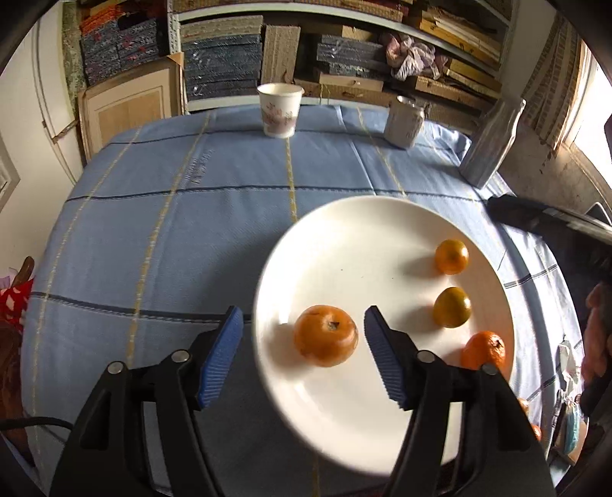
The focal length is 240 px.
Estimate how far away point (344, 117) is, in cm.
42.2
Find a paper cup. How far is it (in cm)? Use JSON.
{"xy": [279, 110], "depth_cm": 31.2}
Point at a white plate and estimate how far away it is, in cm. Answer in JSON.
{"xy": [344, 237], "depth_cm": 22.3}
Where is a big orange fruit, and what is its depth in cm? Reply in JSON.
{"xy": [326, 335], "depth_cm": 14.0}
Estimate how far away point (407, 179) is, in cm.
32.6
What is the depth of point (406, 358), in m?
0.074
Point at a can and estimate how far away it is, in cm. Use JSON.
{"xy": [404, 122], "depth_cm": 34.1}
